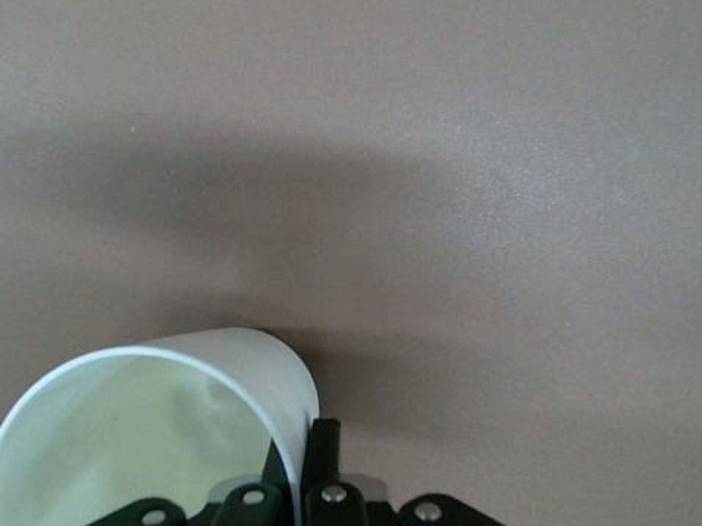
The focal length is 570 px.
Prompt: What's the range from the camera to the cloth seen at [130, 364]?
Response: The camera can't see the cloth from here.

Prompt: If I'm looking through this camera, how far away is the surface at [549, 37]?
Response: 0.185 meters.

Prompt: Estimate depth: the surface at [182, 224].
Response: I'd say 0.202 meters.

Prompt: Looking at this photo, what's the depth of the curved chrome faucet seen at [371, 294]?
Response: I don't see the curved chrome faucet anywhere in the frame.

Prompt: At which pixel can you see the cup, and how far away, in m?
Response: [150, 454], 0.190 meters

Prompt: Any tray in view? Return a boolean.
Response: False

